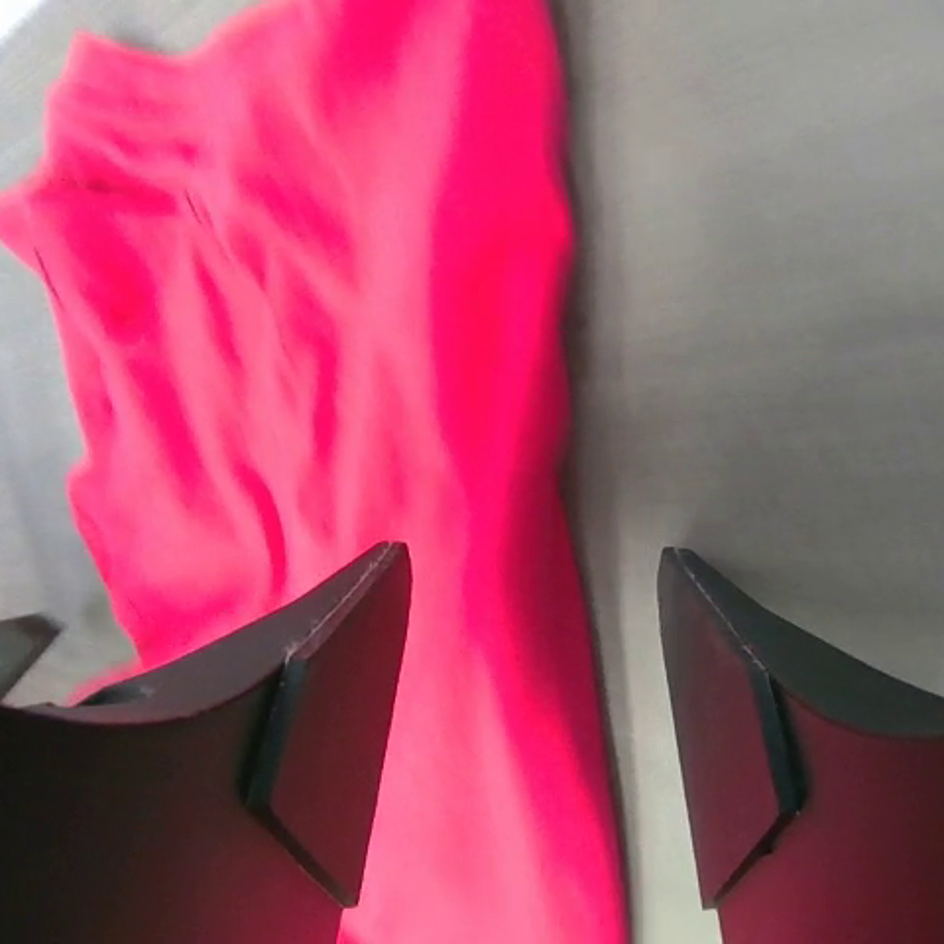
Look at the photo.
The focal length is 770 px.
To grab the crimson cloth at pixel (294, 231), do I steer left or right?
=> Hmm, left.
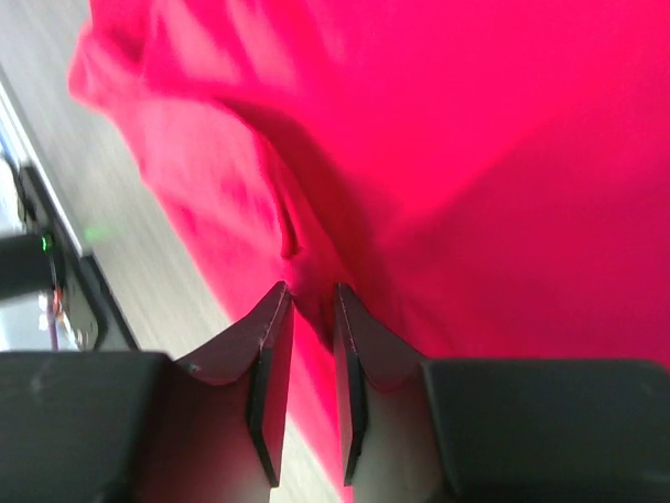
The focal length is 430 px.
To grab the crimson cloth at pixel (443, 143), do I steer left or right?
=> Hmm, right.
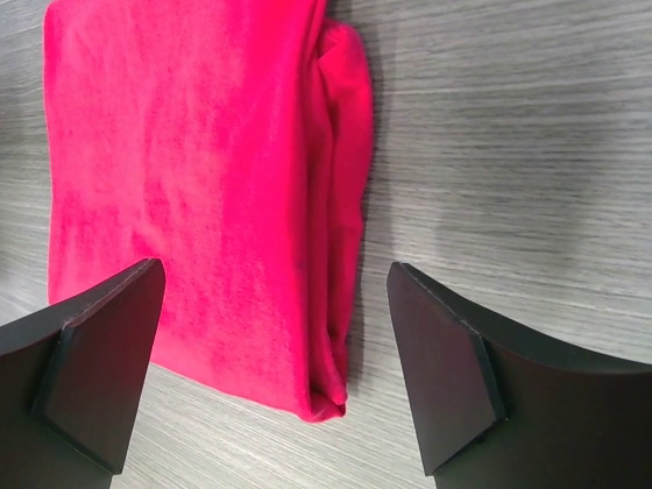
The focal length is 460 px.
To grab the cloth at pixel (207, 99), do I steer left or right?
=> Hmm, left.
